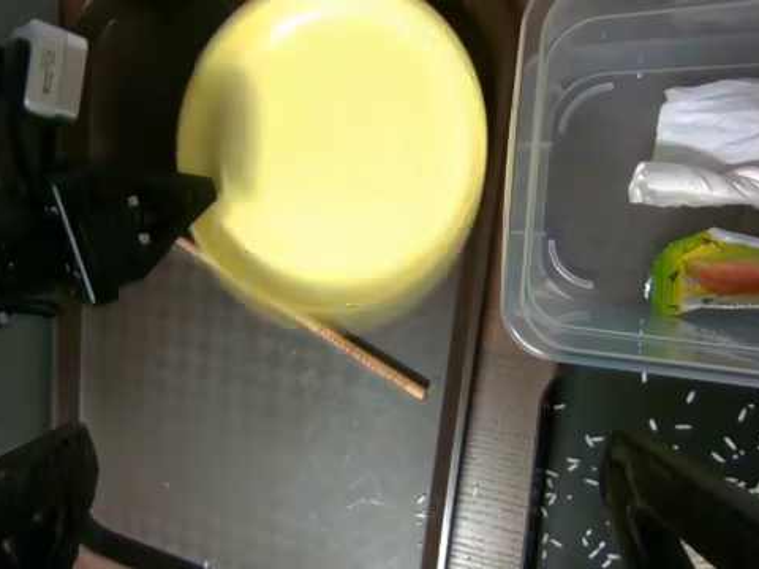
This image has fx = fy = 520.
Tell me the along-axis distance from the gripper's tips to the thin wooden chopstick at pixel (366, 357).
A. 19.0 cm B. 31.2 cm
A
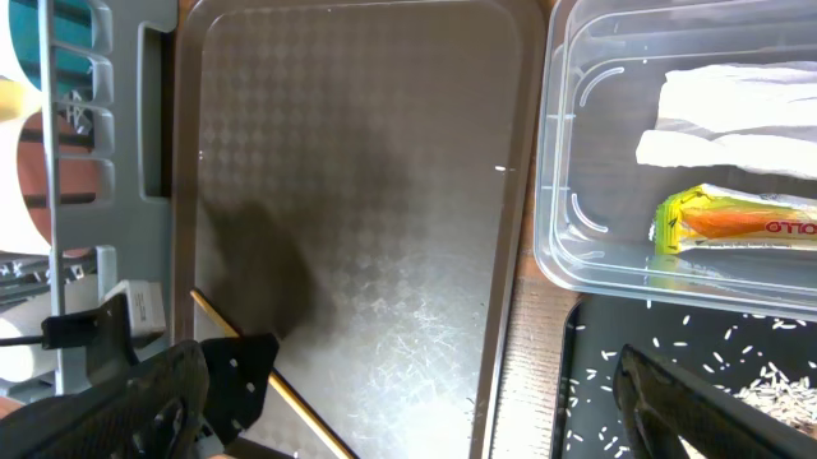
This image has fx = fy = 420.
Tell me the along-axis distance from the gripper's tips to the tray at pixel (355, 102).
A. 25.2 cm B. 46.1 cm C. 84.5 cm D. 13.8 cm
A
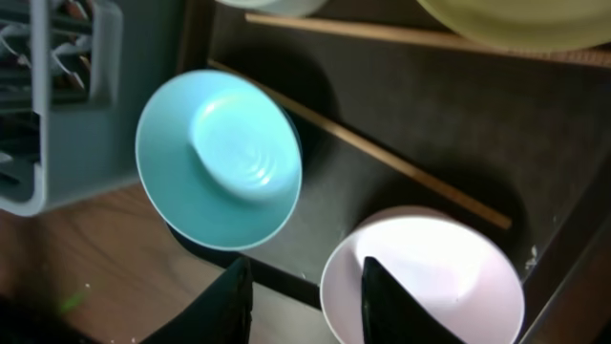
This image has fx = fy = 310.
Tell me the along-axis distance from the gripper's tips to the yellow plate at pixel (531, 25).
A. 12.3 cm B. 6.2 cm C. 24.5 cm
A
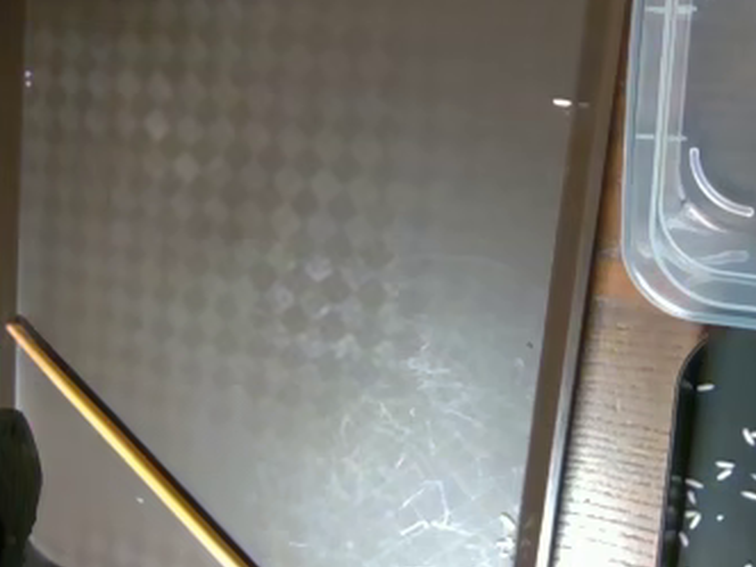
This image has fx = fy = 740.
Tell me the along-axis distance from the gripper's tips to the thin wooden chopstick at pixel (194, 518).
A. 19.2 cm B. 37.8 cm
A
